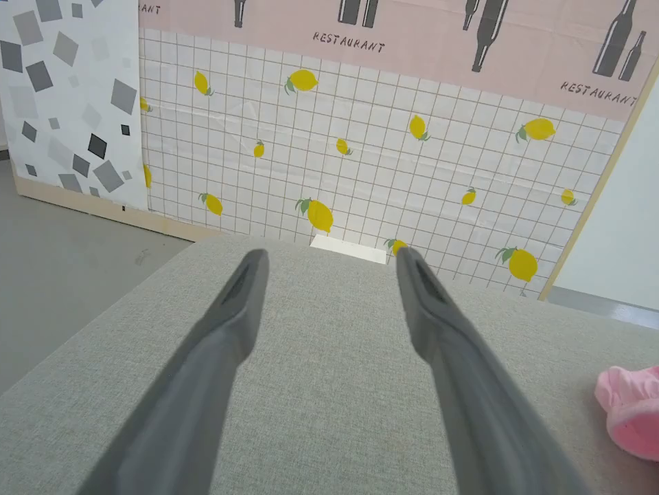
Question: which one closer to camera, point <624, 249> or point <516, 92>?
Answer: Point <516, 92>.

Question: Quick one: point <546, 106> nearer the lens than point <158, 133>?
Answer: Yes.

Question: How far off is point <606, 430> from point <158, 133>?
Answer: 1126 mm.

